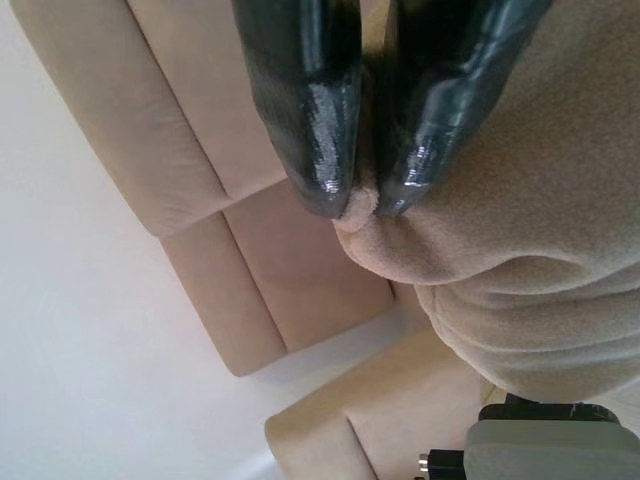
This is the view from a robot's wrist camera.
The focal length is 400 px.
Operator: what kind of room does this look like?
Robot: a room with couches, like a living room
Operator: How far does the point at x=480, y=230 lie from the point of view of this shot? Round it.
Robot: 10 centimeters.
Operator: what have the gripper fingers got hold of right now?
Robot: a fold of beige fabric
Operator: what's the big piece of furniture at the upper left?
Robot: a tan couch
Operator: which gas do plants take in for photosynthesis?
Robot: carbon dioxide
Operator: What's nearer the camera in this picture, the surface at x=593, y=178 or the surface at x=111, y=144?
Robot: The surface at x=593, y=178.
